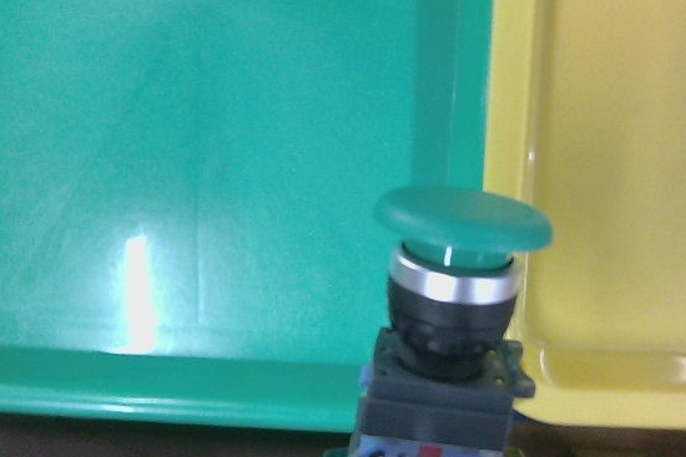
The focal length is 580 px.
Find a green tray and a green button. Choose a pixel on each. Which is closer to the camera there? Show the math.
Green tray: pixel (192, 142), depth ≈ 24.4 cm
Green button: pixel (472, 229), depth ≈ 12.1 cm
Compare the depths: 12.1 < 24.4
Closer to the camera: green button
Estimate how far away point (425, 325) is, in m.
0.125
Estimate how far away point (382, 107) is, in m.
0.240
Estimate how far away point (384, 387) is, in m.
0.129
